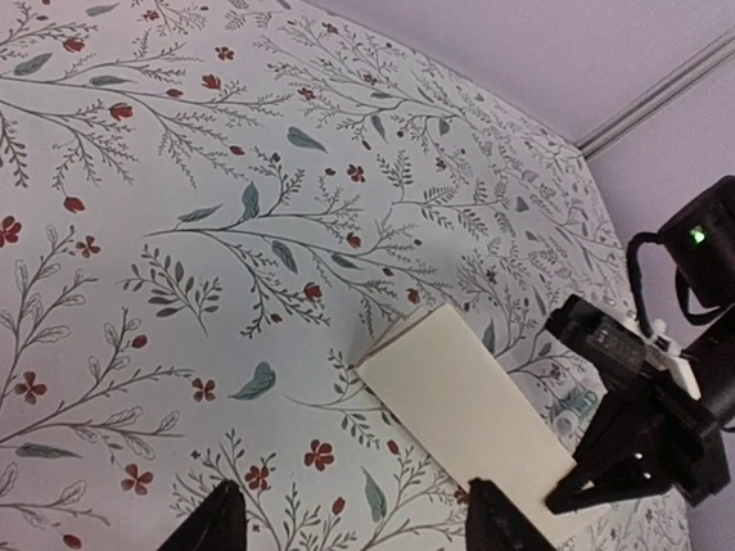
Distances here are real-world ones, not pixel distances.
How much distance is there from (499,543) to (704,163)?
2.393 ft

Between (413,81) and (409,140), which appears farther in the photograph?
(413,81)

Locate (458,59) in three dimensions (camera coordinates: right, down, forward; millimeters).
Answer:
(122, -287, 529)

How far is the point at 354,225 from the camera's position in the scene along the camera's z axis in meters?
0.30

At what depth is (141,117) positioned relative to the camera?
0.772 feet

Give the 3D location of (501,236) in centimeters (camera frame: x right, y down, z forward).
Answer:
(12.6, -3.6, 39.7)

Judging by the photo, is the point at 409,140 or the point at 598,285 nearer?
the point at 409,140

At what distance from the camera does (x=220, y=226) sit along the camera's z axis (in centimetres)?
23.7

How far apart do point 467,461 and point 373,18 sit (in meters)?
0.47

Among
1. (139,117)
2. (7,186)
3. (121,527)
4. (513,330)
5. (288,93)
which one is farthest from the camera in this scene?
(513,330)

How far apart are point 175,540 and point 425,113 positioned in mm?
424

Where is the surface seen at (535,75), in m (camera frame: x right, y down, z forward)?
(0.246, -0.292, 0.564)

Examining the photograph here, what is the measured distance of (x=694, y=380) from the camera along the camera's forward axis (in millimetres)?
184

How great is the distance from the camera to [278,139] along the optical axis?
0.952 ft

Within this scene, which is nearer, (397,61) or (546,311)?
(546,311)

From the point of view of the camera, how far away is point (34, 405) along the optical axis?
145 millimetres

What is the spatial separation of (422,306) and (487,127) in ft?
0.96

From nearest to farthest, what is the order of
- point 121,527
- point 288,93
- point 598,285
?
point 121,527 < point 288,93 < point 598,285

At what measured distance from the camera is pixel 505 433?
0.23m

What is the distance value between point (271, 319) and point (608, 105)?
0.69 meters

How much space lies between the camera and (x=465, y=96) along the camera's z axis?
494mm

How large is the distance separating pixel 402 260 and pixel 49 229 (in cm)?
22.5

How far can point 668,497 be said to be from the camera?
413 mm
